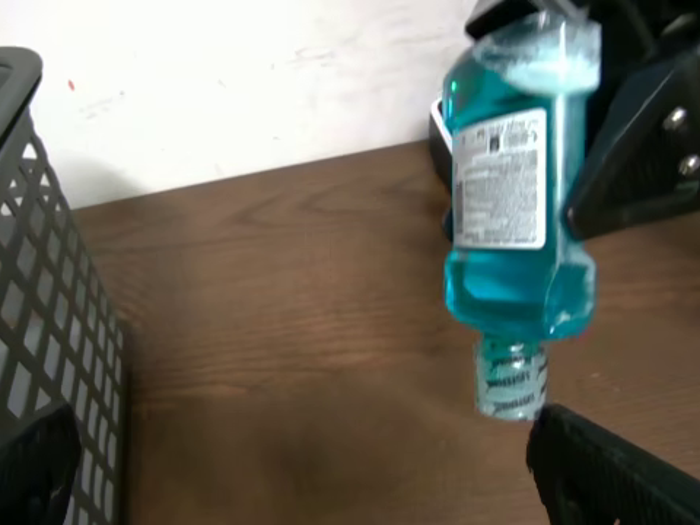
> Forward gap along the gripper's axis between gripper tips and the bottle?
A. 0.033 metres B. 0.124 metres C. 0.064 metres
B
> distance left right from fingers to the bottle?
A. 0.095 metres to the right B. 0.095 metres to the left
A
